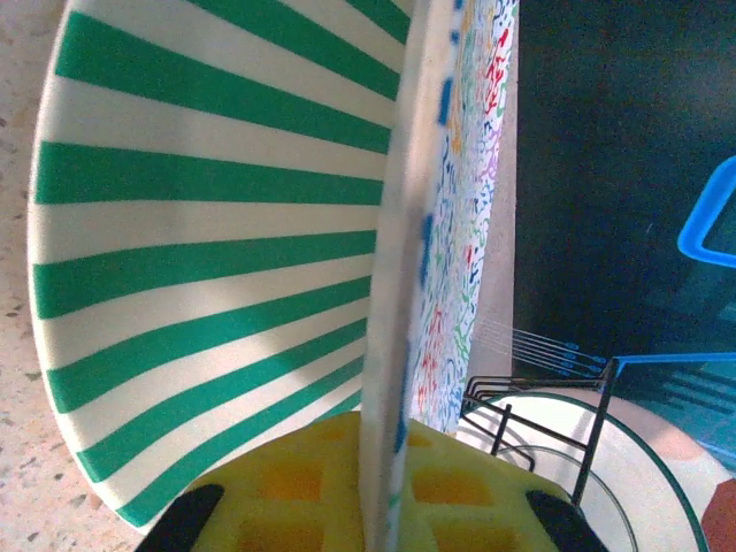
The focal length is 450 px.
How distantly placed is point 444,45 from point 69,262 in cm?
7.0

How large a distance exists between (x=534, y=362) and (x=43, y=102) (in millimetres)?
780

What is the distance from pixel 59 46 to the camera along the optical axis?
0.218ft

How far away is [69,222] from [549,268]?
19.84 inches

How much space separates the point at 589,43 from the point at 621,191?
13.8 centimetres

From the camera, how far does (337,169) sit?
13.9 cm

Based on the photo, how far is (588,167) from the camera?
367mm

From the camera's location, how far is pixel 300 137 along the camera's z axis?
120 mm

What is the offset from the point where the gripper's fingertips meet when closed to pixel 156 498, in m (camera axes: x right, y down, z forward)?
(-0.053, 0.021, 0.016)

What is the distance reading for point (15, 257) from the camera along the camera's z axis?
7.7cm

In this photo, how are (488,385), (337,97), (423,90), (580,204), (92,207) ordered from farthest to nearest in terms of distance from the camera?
(580,204), (488,385), (337,97), (92,207), (423,90)

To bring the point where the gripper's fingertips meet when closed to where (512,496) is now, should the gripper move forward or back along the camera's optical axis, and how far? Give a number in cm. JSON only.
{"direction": "back", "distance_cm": 3.2}

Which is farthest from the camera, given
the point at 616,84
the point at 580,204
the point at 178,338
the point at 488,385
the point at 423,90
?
the point at 580,204

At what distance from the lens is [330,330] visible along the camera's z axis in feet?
0.53

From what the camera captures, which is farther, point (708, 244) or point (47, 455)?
point (708, 244)

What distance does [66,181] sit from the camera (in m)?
0.07

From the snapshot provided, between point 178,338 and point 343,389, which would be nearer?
point 178,338

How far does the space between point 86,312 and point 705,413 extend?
0.79m

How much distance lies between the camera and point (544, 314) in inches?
23.63

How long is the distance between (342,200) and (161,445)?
8.6 cm

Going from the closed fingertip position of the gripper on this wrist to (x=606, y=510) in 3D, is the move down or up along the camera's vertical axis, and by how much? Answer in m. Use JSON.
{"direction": "down", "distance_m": 0.114}

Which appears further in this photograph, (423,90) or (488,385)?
(488,385)

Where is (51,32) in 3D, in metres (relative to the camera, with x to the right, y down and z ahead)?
(-0.052, -0.040, 0.072)

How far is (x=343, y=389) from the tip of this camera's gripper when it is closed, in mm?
91

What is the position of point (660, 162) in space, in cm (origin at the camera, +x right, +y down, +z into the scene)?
(22.1, -8.5, 33.4)

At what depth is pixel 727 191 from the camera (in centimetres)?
32.9

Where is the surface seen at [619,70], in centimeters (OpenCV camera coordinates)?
(16.5, -13.4, 29.1)
